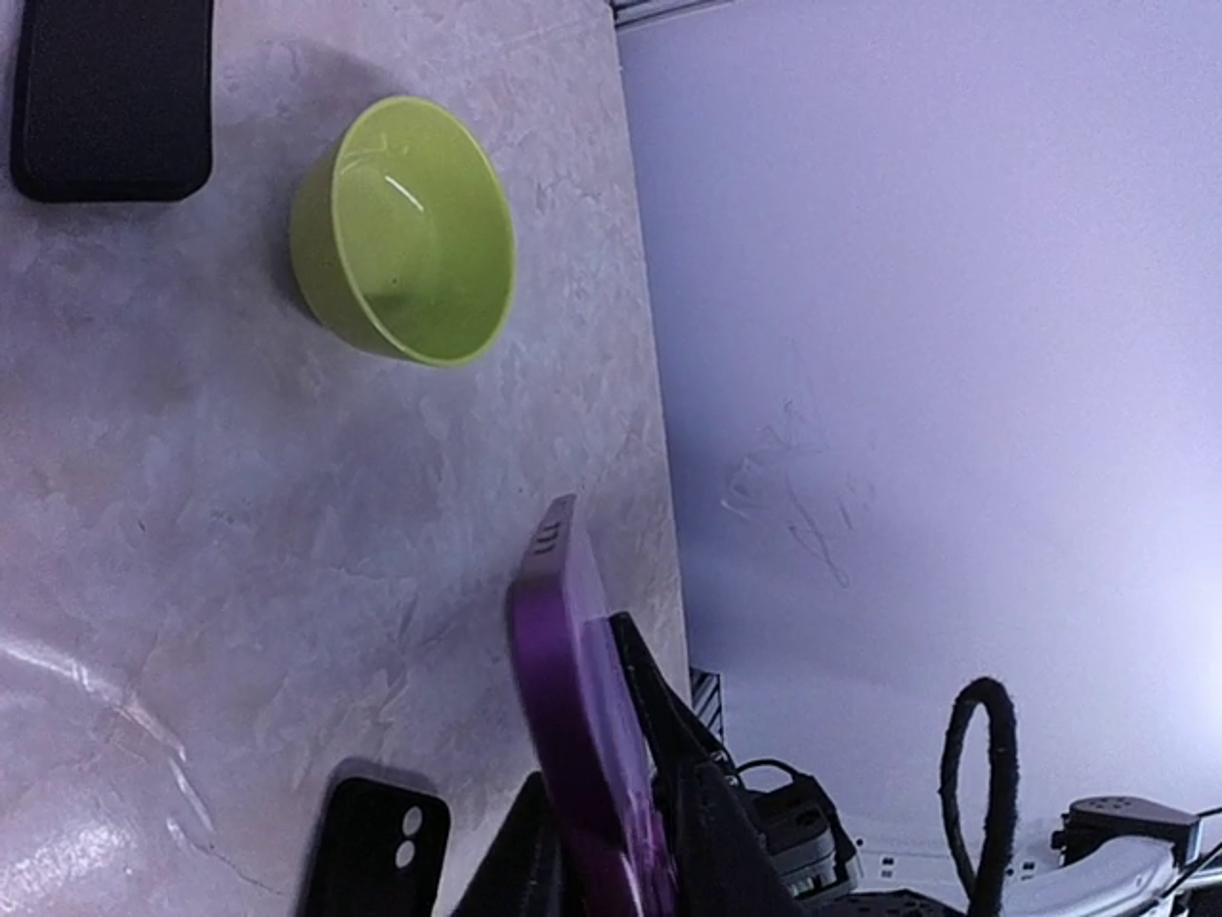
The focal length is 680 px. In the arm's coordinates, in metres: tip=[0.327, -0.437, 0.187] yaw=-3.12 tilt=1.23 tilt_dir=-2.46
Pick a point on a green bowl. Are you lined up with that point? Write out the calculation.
Green bowl: at (401, 234)
Going straight down, the gripper lands at: (116, 667)
Error right in the image ≈ 0.109 m
Error up in the image ≈ 0.183 m
Image right, in the arm's axes = (cos(yaw), sin(yaw)) = (cos(-3.12), sin(-3.12)) = (-1.000, -0.022)
Image up, in the arm's axes = (-sin(yaw), cos(yaw)) = (0.022, -1.000)
Move = error right · image right + error up · image up = 0.109 · (-1.000, -0.022) + 0.183 · (0.022, -1.000) = (-0.105, -0.185) m
Goal = tip + move = (0.327, -0.437) + (-0.105, -0.185) = (0.222, -0.622) m
Distance to move = √((-0.105)² + (-0.185)²) = 0.213 m
Lined up (within 0.02 m)? 0.213 ≥ 0.02, so no
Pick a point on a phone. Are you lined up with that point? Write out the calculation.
Phone: at (111, 90)
Going straight down, the gripper lands at: (116, 667)
Error right in the image ≈ -0.040 m
Error up in the image ≈ 0.180 m
Image right, in the arm's axes = (cos(yaw), sin(yaw)) = (cos(-3.12), sin(-3.12)) = (-1.000, -0.022)
Image up, in the arm's axes = (-sin(yaw), cos(yaw)) = (0.022, -1.000)
Move = error right · image right + error up · image up = -0.040 · (-1.000, -0.022) + 0.180 · (0.022, -1.000) = (0.044, -0.179) m
Goal = tip + move = (0.327, -0.437) + (0.044, -0.179) = (0.371, -0.616) m
Distance to move = √(0.044² + (-0.179)²) = 0.184 m
Lined up (within 0.02 m)? 0.184 ≥ 0.02, so no
